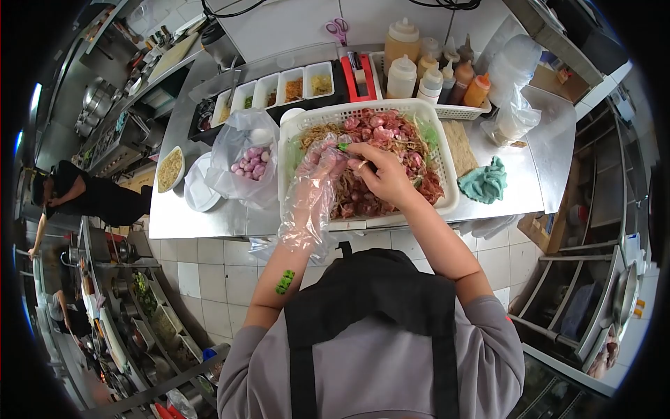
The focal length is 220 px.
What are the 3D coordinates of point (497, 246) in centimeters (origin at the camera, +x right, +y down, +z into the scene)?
(102.2, 20.3, 108.7)

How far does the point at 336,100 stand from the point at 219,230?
1.536 feet

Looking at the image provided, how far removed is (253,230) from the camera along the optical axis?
0.513m

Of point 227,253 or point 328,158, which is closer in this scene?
point 328,158

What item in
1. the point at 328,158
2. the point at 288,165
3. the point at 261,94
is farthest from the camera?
the point at 261,94

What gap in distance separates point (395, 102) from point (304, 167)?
26.0 centimetres

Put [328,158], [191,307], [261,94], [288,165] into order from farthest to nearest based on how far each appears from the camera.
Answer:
[191,307] > [261,94] > [288,165] > [328,158]

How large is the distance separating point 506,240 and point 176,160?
1.731 m

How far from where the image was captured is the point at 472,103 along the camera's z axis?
42.3cm

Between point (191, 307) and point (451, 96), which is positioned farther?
point (191, 307)

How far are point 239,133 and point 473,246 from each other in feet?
4.381

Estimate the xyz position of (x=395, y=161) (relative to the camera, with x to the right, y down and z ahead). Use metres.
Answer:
(0.084, -0.079, 0.303)

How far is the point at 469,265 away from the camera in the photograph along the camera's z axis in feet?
1.083

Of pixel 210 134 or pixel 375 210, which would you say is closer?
pixel 375 210

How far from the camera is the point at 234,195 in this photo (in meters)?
0.408

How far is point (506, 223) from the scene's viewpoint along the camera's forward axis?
1.715 ft

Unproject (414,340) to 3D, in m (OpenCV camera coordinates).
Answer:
(0.087, 0.144, 0.205)

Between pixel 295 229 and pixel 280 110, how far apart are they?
0.374 metres

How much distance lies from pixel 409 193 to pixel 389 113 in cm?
21.4

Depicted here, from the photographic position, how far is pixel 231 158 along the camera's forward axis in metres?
0.528

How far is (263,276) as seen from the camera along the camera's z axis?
0.364 m

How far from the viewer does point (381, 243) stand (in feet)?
4.195

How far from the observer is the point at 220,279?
1.380 meters
